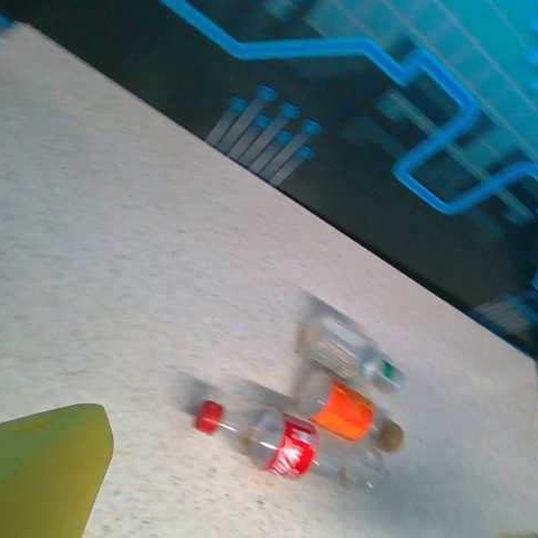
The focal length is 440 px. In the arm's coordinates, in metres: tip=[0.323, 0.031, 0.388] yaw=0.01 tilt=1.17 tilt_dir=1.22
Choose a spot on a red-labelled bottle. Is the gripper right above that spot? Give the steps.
Red-labelled bottle: pixel (283, 445)
Where the gripper would land: (24, 506)
Gap right in the picture ≈ 0.202 m
Gap up in the picture ≈ 0.062 m
Picture right, in the arm's axes = (cos(yaw), sin(yaw)) = (cos(0.01), sin(0.01)) = (1.000, 0.010)
Picture up, in the arm's axes = (-sin(yaw), cos(yaw)) = (-0.010, 1.000)
Move = gap right × picture right + gap up × picture up = 0.202 × (1.000, 0.010) + 0.062 × (-0.010, 1.000) = (0.201, 0.064) m
Target = tip + move = (0.323, 0.031) + (0.201, 0.064) = (0.524, 0.095) m
Length of the move = √(0.201² + 0.064²) = 0.211 m
Lined up (within 0.02 m)? 0.211 ≥ 0.02, so no
